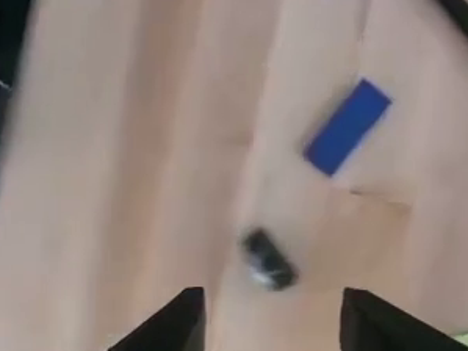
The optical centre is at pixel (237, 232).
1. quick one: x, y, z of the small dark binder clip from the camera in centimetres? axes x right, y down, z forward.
(1.8, 1.7, 26.6)
